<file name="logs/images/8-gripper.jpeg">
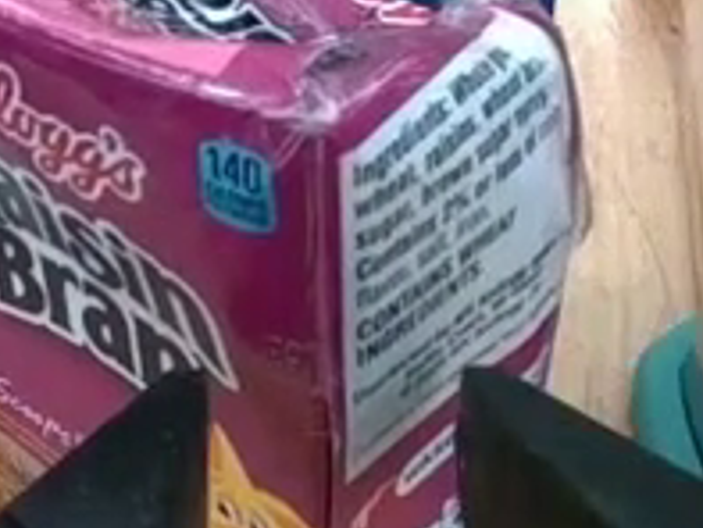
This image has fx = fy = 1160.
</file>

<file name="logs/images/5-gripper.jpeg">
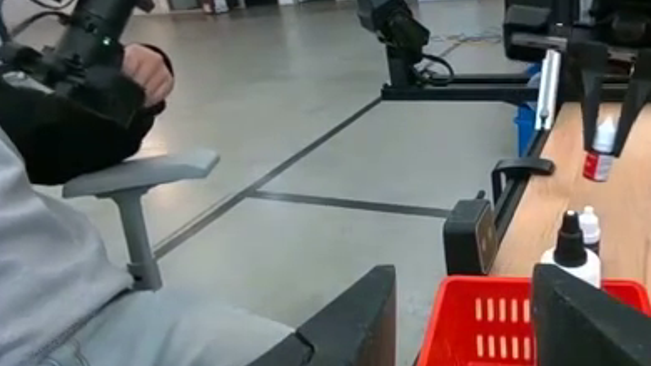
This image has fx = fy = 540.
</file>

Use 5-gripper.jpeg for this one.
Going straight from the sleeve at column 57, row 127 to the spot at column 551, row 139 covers 65.0 centimeters.
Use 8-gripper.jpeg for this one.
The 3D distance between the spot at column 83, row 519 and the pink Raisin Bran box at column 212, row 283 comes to 3.5 centimeters.
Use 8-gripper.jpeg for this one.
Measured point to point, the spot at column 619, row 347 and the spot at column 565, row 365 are 1.2 centimeters apart.
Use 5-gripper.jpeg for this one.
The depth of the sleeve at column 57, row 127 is 79.1 centimeters.
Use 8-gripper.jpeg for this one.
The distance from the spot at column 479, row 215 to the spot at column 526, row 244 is 1.1 centimeters.
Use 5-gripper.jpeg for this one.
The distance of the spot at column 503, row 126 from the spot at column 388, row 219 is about 115.7 centimeters.
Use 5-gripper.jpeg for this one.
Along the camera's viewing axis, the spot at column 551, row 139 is 61.7 centimeters out.
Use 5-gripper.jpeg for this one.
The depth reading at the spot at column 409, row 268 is 187.3 centimeters.
